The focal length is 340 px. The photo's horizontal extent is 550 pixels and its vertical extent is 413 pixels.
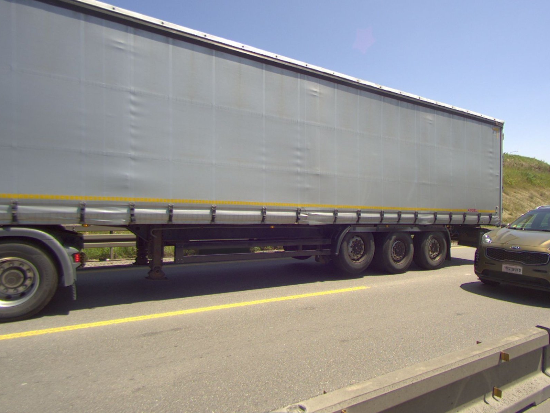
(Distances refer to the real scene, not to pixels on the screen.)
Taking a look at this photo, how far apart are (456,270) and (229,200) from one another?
583 centimetres

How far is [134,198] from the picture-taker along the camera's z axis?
4.89 m

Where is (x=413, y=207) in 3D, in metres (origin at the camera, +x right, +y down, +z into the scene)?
(3.29, 0.03, 7.90)

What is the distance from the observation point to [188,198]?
528 cm

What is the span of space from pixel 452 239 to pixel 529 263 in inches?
104

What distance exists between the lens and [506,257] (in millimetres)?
6580

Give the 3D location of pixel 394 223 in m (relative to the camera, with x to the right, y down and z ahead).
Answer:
(3.02, 0.42, 8.45)

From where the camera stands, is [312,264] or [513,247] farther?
[312,264]

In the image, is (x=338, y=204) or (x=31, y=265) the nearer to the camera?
(x=31, y=265)

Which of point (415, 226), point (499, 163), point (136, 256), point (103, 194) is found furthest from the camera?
point (499, 163)

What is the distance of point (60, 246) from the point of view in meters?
4.43

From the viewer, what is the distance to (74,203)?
4.54 m

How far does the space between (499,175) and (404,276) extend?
5.15m

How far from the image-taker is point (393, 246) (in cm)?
781

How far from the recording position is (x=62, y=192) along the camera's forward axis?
14.7 ft

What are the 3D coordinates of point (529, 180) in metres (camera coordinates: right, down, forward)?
(28.96, -2.81, 37.71)

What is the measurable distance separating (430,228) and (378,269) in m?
2.09

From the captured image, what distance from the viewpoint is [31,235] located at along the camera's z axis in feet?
15.5

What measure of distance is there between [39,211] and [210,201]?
224cm

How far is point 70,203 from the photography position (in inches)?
179

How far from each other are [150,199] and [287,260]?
4.69 metres

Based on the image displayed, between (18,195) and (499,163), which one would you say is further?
(499,163)

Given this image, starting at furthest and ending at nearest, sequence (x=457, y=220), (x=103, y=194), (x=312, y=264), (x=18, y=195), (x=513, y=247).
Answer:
(x=457, y=220) → (x=312, y=264) → (x=513, y=247) → (x=103, y=194) → (x=18, y=195)
